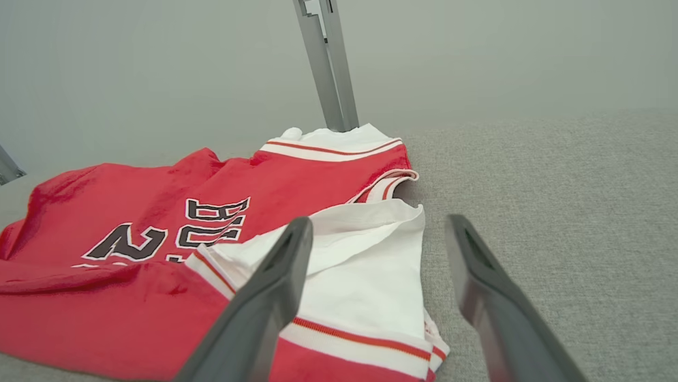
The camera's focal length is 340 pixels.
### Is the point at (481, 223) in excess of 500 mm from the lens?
no

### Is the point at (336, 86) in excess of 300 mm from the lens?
yes

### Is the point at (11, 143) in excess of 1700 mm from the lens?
no

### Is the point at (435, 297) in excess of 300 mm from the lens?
no

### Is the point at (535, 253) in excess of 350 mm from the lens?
no

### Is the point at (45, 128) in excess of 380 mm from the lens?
yes

